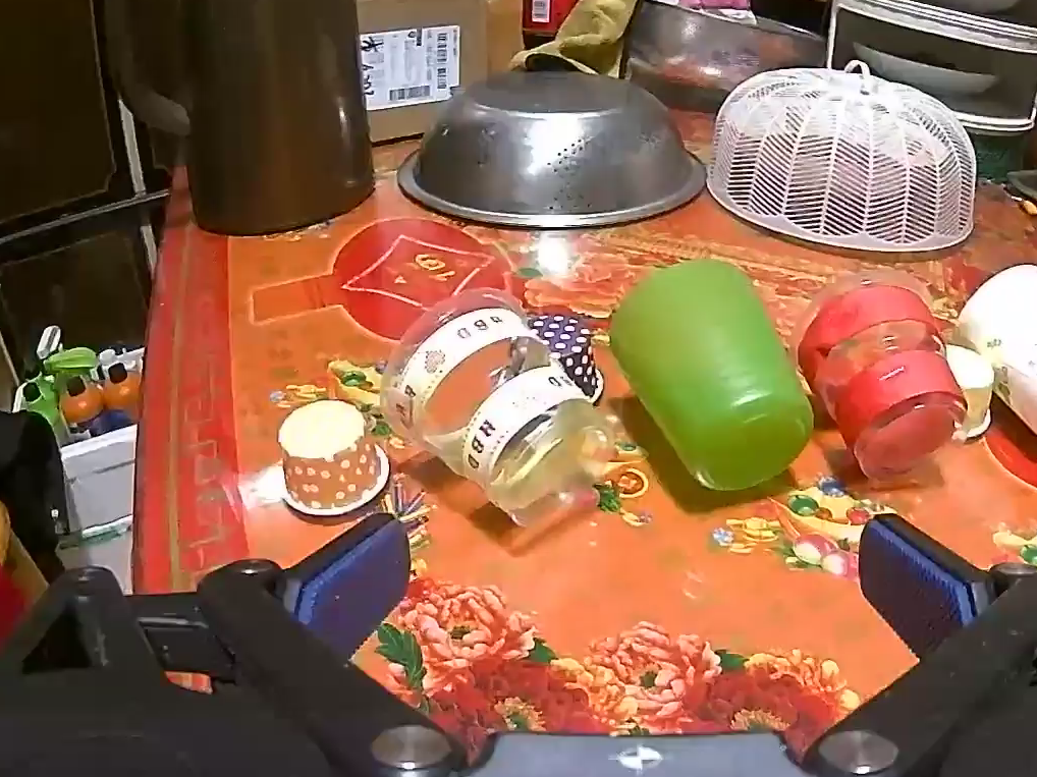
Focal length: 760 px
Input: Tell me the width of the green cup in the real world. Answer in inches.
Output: 2.5
